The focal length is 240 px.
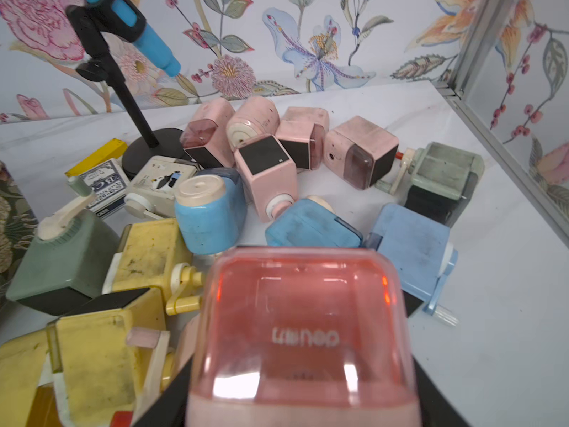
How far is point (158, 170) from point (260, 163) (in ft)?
0.482

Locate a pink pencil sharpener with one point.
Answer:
[300, 314]

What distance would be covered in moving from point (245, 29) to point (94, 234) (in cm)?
38.9

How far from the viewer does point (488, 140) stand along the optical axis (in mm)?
394

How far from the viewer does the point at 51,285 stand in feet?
0.701

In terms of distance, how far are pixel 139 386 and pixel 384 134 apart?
0.329m

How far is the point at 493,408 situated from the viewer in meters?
0.182

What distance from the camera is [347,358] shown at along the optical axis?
2.38 inches

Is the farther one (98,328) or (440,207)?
(440,207)

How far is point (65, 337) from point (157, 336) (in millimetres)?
61

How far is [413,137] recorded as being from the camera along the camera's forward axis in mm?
365

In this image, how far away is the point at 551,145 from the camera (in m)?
0.323

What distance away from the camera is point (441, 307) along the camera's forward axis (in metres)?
0.216

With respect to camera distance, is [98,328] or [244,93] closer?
[98,328]

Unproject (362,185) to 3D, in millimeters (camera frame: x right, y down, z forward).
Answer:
(100, -34, 300)

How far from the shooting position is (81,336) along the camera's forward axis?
175 mm

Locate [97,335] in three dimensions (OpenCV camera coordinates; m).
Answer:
(-0.130, 0.079, 0.176)

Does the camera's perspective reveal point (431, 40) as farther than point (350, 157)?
Yes
